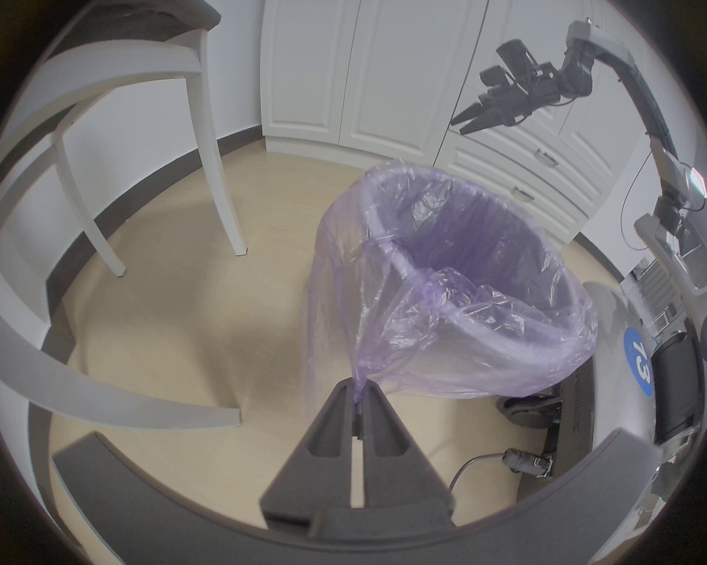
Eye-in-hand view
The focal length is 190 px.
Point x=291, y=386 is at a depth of 26 centimeters.
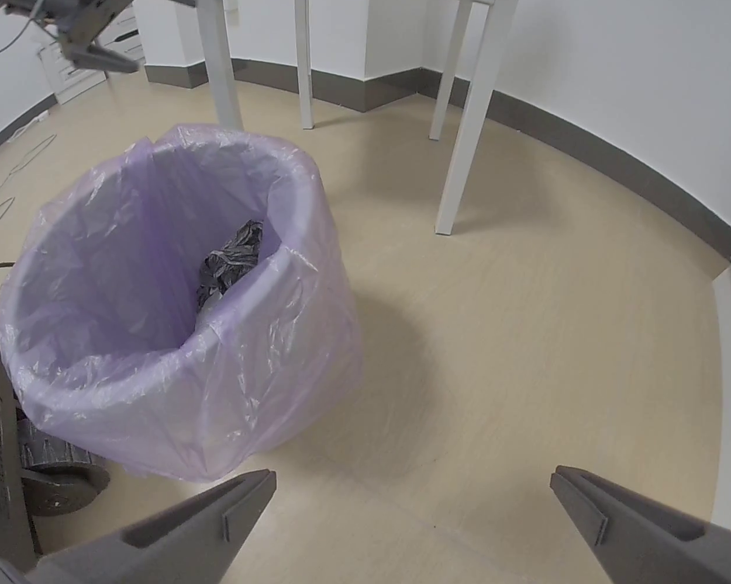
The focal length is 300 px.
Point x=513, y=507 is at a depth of 26 centimeters.
